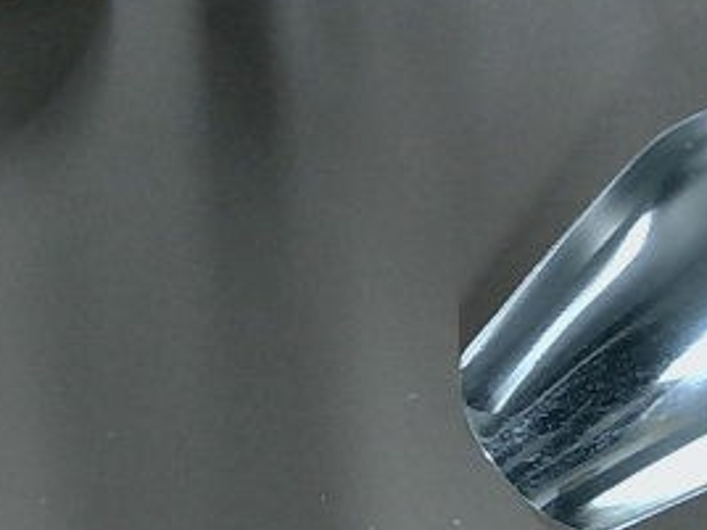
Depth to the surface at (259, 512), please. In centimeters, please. 38.9 centimeters
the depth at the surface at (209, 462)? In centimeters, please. 39.2 centimeters
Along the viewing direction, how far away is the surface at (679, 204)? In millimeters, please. 352 millimeters
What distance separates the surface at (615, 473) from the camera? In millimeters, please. 358 millimeters
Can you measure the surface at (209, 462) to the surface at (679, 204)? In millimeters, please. 168 millimeters
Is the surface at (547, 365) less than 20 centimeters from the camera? nope
